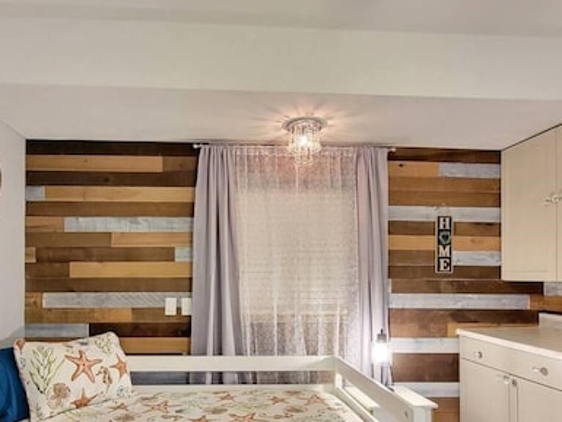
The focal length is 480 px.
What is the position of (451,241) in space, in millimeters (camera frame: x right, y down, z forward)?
(1164, 227, 3412)

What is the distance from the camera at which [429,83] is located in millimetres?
2426

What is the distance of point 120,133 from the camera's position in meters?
2.90

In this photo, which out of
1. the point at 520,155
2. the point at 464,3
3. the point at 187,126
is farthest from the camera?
the point at 520,155

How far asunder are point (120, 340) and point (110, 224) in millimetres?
773

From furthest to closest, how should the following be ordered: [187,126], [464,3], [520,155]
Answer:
[520,155] > [187,126] > [464,3]

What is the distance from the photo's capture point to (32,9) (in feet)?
6.78

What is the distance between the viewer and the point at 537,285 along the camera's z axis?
3449 millimetres

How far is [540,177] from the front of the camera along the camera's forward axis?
3.13m

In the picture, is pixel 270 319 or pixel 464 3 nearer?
pixel 464 3

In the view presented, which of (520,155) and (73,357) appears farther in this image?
(520,155)

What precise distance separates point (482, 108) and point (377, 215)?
3.01ft

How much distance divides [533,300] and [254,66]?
255 cm

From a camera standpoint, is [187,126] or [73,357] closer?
[73,357]

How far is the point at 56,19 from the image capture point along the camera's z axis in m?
2.15

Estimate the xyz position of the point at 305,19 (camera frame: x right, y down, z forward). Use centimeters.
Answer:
(10, -83, 225)

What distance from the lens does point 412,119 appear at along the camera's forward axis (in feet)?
9.06

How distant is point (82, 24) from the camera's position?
2.16 meters

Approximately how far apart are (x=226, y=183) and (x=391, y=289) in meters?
1.34

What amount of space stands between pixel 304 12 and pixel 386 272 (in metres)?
1.73

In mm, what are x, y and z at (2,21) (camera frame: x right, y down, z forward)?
(-1240, -835, 2111)

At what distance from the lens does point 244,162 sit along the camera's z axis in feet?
10.4

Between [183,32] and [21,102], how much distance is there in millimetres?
896
